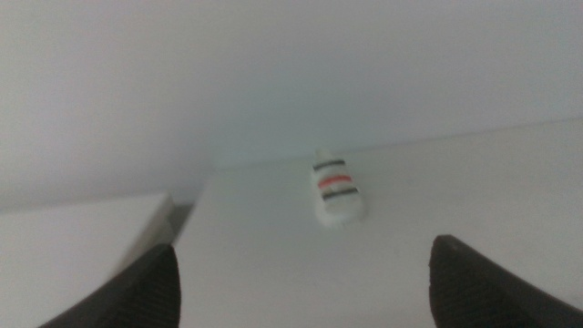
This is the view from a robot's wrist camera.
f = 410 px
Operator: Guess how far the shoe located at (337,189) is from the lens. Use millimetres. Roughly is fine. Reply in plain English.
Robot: The depth of the shoe located at (337,189) is 472 mm.
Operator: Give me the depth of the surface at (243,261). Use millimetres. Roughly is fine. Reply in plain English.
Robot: The distance between the lens and the surface at (243,261) is 448 mm.
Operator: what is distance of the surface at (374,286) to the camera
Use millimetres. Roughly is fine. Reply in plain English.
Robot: From the look of it, the surface at (374,286) is 378 mm from the camera.
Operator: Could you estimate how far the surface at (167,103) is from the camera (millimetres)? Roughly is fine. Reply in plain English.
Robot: Measured from the camera, the surface at (167,103) is 629 mm away.
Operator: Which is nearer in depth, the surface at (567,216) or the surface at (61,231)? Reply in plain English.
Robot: Out of the surface at (567,216) and the surface at (61,231), closest to the camera is the surface at (567,216).
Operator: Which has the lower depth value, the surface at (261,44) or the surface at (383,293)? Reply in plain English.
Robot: Of the surface at (261,44) and the surface at (383,293), the camera is closer to the surface at (383,293).
